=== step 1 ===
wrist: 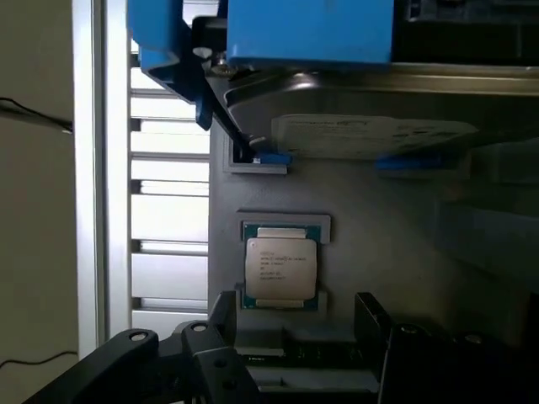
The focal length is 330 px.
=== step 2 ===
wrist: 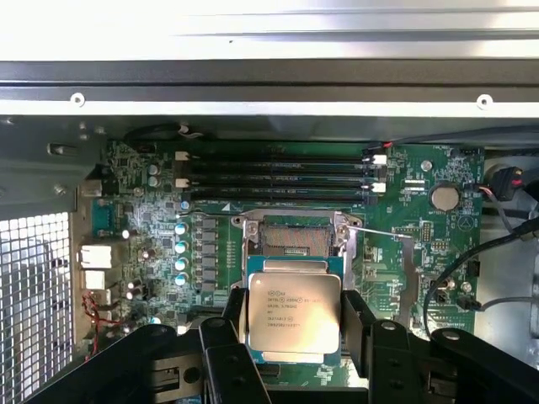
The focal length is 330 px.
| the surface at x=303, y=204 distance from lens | 0.266 m |
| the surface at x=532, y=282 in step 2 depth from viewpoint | 0.273 m |
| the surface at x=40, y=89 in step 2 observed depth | 0.117 m |
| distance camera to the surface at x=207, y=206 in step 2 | 0.271 m |
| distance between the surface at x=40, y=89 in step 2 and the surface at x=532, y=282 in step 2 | 0.355 m |
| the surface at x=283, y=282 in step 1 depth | 0.193 m |
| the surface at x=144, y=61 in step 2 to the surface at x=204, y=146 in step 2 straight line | 0.156 m |
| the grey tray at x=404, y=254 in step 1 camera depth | 0.206 m |
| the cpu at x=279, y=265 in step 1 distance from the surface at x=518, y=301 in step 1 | 0.151 m |
